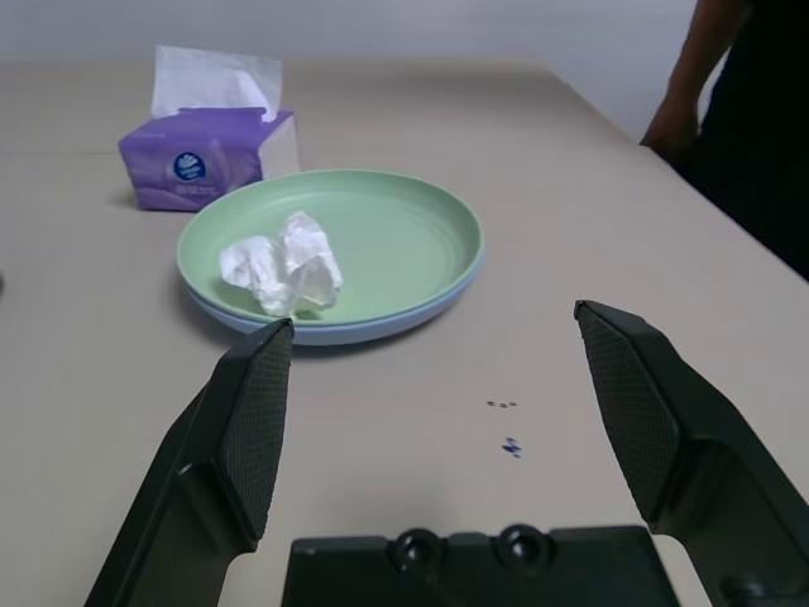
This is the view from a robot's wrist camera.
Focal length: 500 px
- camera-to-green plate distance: 369 mm.
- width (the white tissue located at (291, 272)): 53 mm.
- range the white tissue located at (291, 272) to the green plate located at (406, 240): 119 mm.
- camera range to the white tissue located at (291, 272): 273 mm.
